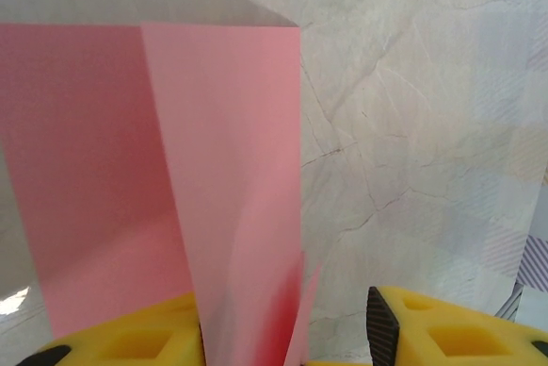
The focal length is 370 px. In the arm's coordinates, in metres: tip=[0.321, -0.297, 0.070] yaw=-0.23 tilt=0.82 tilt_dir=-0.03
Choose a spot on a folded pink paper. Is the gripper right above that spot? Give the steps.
Folded pink paper: at (226, 173)
Going straight down, the gripper lands at: (191, 237)
Error right in the image: about 0.014 m
Error up in the image: about 0.020 m
Image right, in the arm's axes = (cos(yaw), sin(yaw)) = (cos(-0.23), sin(-0.23)) = (0.974, -0.228)
Image up, in the arm's axes = (-sin(yaw), cos(yaw)) = (0.228, 0.974)
Move = error right * image right + error up * image up = 0.014 * (0.974, -0.228) + 0.020 * (0.228, 0.974) = (0.018, 0.016) m
Goal = tip + move = (0.321, -0.297) + (0.018, 0.016) = (0.339, -0.281) m
Length of the move = sqrt(0.018^2 + 0.016^2) = 0.024 m
Lined up (within 0.02 m)? 0.024 >= 0.02, so no
